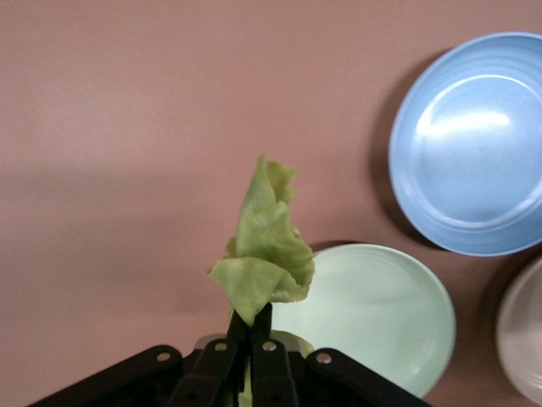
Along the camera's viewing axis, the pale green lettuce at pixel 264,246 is 0.14 m out.
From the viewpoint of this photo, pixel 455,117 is 0.30 m away.
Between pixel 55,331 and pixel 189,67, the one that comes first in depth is pixel 189,67.
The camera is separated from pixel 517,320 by 0.34 m.
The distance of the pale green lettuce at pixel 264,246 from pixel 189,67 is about 0.22 m.
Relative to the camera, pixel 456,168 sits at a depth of 0.31 m.
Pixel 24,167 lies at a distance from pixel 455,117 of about 0.41 m.
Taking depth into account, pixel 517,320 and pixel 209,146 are 0.36 m apart.
